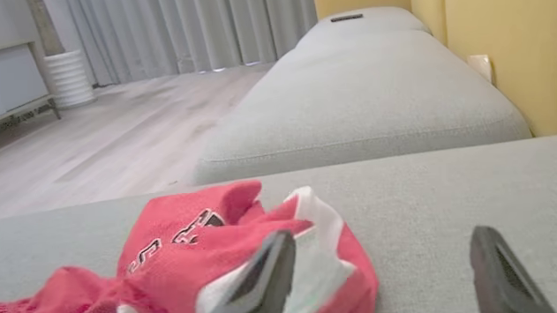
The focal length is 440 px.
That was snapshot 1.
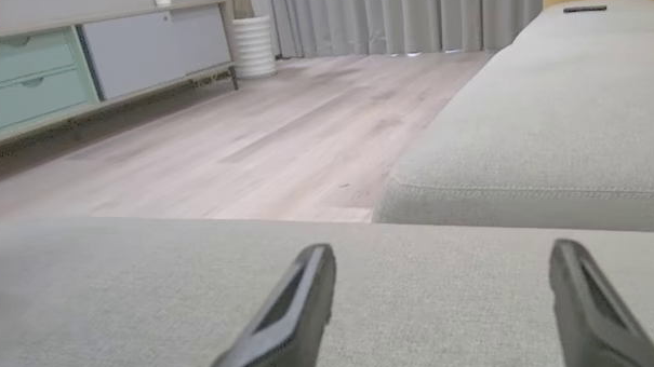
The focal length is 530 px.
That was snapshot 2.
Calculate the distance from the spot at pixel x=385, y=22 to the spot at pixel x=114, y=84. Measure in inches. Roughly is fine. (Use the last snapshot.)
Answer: Around 83 in.
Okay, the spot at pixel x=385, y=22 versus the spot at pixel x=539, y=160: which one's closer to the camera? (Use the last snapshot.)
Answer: The spot at pixel x=539, y=160 is closer to the camera.
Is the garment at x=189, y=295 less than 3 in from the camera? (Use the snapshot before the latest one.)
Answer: no
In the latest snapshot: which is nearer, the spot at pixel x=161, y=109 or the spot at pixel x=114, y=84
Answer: Should be the spot at pixel x=114, y=84.
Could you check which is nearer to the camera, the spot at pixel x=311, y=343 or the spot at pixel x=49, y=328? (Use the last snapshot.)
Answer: The spot at pixel x=311, y=343 sits closer.
